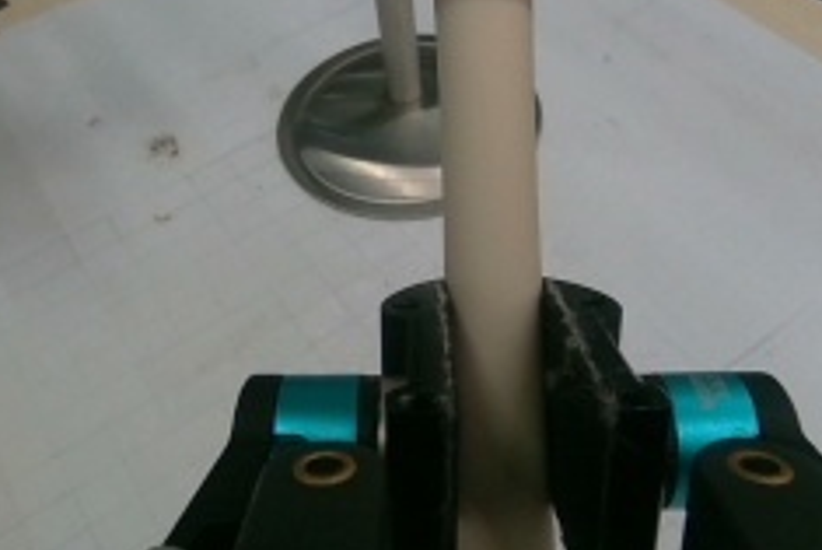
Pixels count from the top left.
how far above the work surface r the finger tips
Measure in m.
0.199 m.

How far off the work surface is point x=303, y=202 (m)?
0.000 m.

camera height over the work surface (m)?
0.296 m.

